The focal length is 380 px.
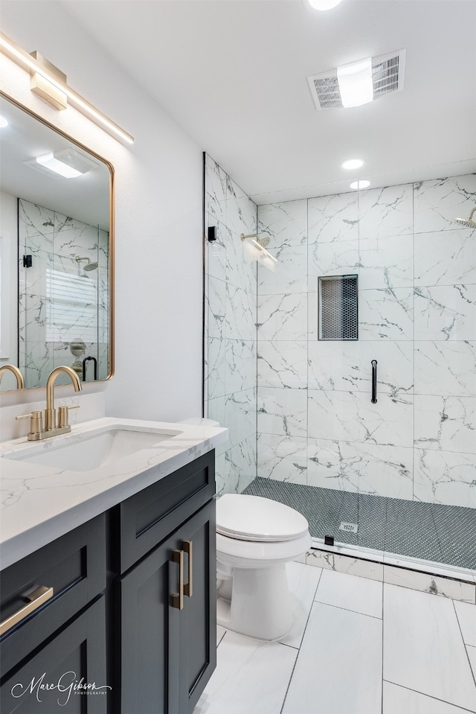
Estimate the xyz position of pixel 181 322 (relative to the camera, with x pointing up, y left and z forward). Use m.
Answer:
(0.18, 0.31, 2.06)

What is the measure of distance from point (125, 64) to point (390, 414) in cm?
238

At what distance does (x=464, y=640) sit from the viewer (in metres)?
1.58

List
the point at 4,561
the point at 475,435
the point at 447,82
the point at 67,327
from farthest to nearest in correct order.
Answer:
the point at 475,435
the point at 447,82
the point at 67,327
the point at 4,561

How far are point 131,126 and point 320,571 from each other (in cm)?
241

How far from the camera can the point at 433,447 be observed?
249 cm

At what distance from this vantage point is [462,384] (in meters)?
2.46

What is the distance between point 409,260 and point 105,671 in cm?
252

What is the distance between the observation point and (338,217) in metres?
2.61

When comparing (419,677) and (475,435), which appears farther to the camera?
(475,435)

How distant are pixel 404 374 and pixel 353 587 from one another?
1304 mm

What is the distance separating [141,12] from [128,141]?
0.42 meters

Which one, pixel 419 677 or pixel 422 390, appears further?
pixel 422 390

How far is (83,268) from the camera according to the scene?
1.41 m

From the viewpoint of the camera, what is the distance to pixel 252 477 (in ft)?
8.93

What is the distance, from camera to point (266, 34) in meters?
1.43

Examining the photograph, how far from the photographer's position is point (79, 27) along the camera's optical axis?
1.39 metres

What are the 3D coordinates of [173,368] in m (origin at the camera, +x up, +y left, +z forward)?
(-0.06, 0.34, 1.99)

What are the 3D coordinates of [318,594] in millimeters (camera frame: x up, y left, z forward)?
(-1172, -399, 1888)

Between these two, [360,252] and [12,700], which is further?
[360,252]

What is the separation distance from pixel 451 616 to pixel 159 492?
5.38 ft

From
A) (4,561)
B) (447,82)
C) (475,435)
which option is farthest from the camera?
(475,435)

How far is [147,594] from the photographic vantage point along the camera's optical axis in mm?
900
